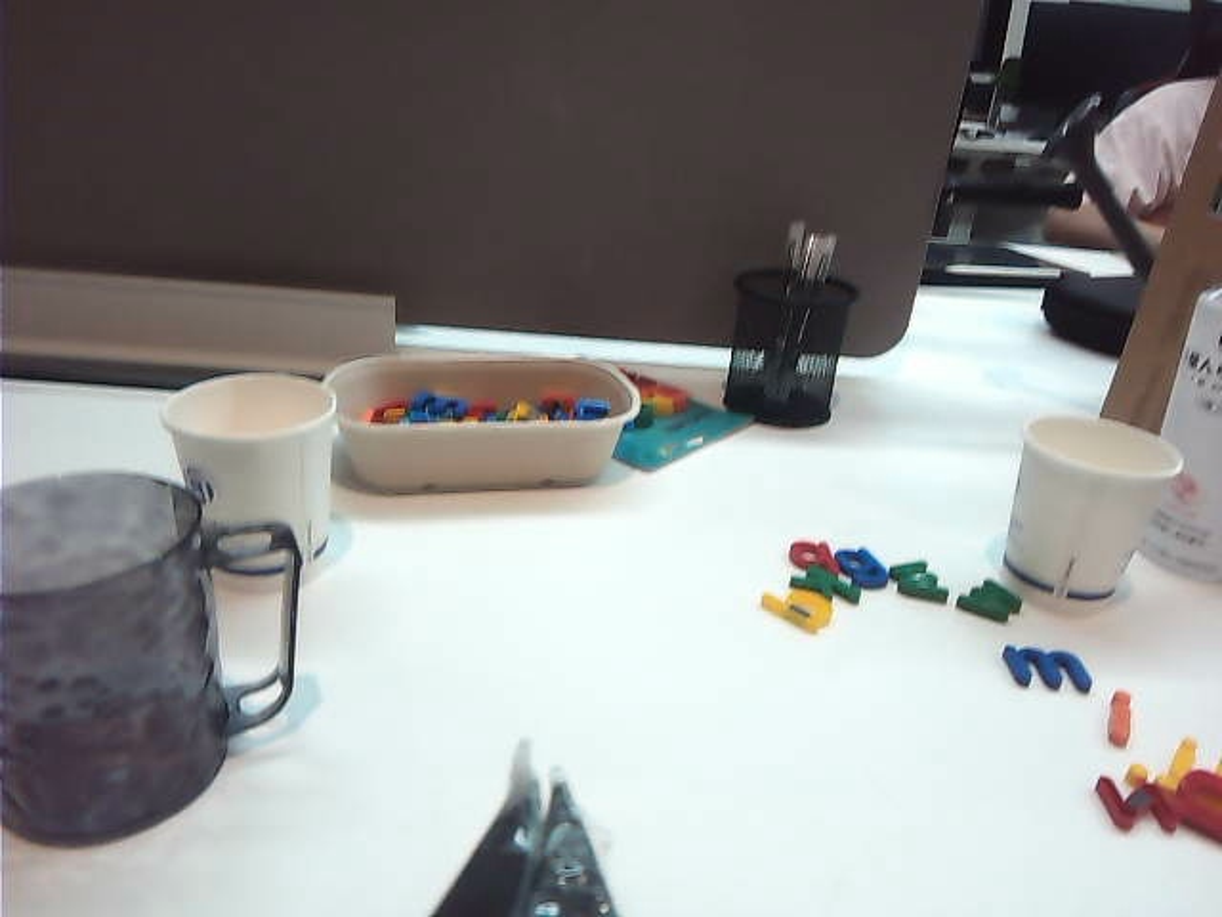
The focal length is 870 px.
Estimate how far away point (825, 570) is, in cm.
45.7
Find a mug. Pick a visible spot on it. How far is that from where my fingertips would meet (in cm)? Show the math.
Where the fingertips would meet: pixel (540, 794), depth ≈ 9.6 cm
Mug: pixel (121, 717), depth ≈ 26.3 cm
Ahead = object depth - fingertip depth = 26.3 - 9.6 = 16.7 cm
Right of the fingertips ≈ -14.2 cm
Down from the fingertips ≈ 4.2 cm
Total distance = √(ahead² + right² + down²) = √(16.7² + (-14.2)² + 4.2²) = 22.3 cm
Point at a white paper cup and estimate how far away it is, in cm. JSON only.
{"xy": [252, 415], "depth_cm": 42.3}
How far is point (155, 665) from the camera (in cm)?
26.6
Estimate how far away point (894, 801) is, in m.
0.321
